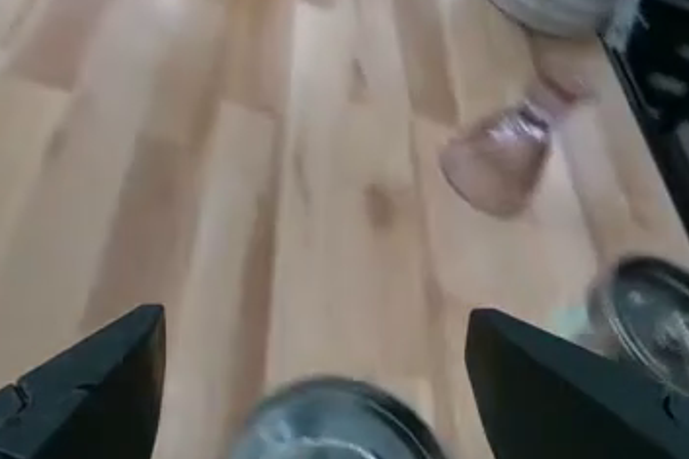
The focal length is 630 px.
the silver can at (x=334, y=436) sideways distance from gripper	right 1.3 centimeters
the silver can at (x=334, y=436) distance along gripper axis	7.7 centimeters
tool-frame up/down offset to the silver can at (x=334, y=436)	down 7.7 centimeters
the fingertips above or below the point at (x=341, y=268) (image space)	below
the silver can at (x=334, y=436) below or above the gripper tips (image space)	below
